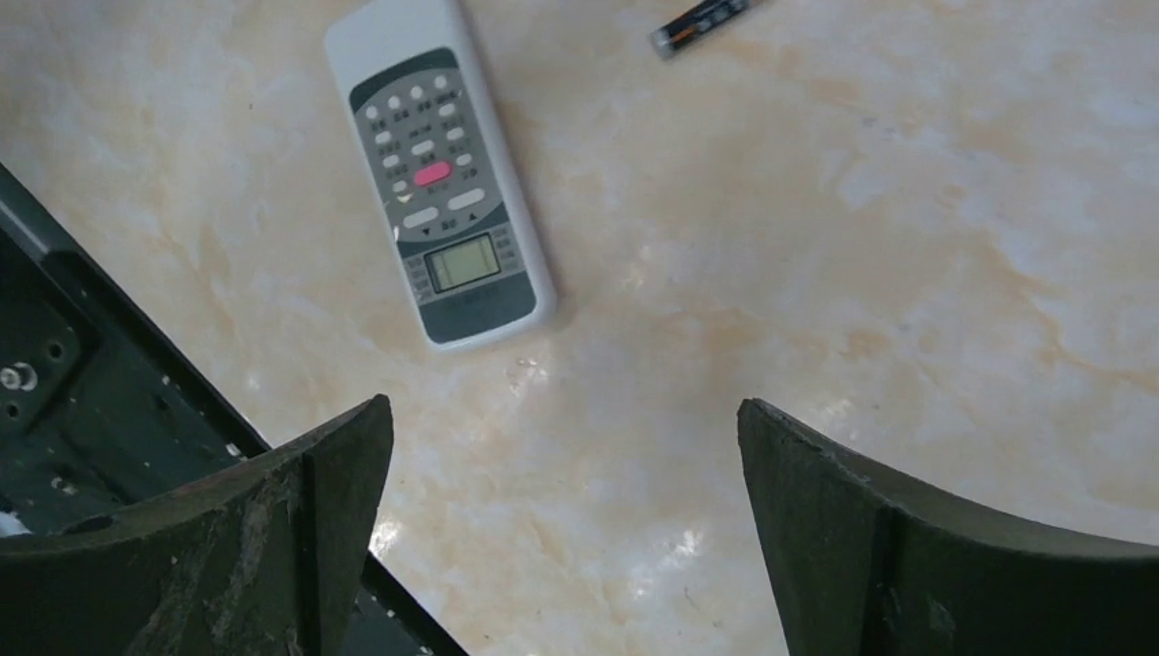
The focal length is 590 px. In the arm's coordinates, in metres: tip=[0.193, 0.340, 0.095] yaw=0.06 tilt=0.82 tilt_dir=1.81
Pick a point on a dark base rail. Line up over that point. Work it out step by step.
Dark base rail: pixel (55, 371)
Spot straight below the gripper: (606, 370)
Gap right in the image ≈ -0.253 m
Gap up in the image ≈ -0.008 m
Image right, in the arm's axes = (cos(yaw), sin(yaw)) = (cos(0.06), sin(0.06)) = (0.998, 0.060)
Image up, in the arm's axes = (-sin(yaw), cos(yaw)) = (-0.060, 0.998)
Move = gap right × image right + gap up × image up = -0.253 × (0.998, 0.060) + (-0.008) × (-0.060, 0.998) = (-0.252, -0.023) m
New position = tip + move = (0.193, 0.340) + (-0.252, -0.023) = (-0.059, 0.317) m
Distance to move = √((-0.252)² + (-0.023)²) = 0.253 m
Lined up before moving (within 0.02 m)? 0.253 ≥ 0.02, so no
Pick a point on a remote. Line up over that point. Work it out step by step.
Remote: pixel (442, 170)
Spot straight below the gripper: (606, 370)
Gap right in the image ≈ -0.058 m
Gap up in the image ≈ 0.074 m
Image right, in the arm's axes = (cos(yaw), sin(yaw)) = (cos(0.06), sin(0.06)) = (0.998, 0.060)
Image up, in the arm's axes = (-sin(yaw), cos(yaw)) = (-0.060, 0.998)
Move = gap right × image right + gap up × image up = -0.058 × (0.998, 0.060) + 0.074 × (-0.060, 0.998) = (-0.062, 0.070) m
New position = tip + move = (0.193, 0.340) + (-0.062, 0.070) = (0.131, 0.410) m
Distance to move = √((-0.062)² + 0.070²) = 0.094 m
Lined up before moving (within 0.02 m)? 0.094 ≥ 0.02, so no
